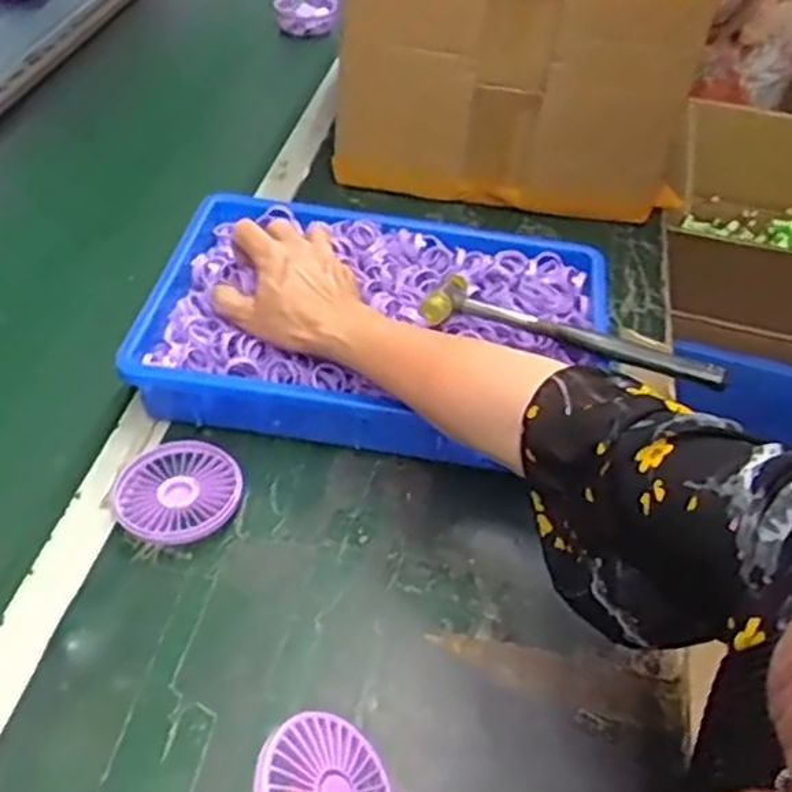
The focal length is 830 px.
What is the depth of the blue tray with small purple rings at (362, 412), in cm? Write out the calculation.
Opposite edges: (168, 260), (602, 326)
True size ≈ 36.5 cm
Size in the image = √((602 - 168)² + (326 - 260)²) = 439 px
Depth = focal length · true size / size in the image = 830 · 36.5 / 439 = 69.0 cm
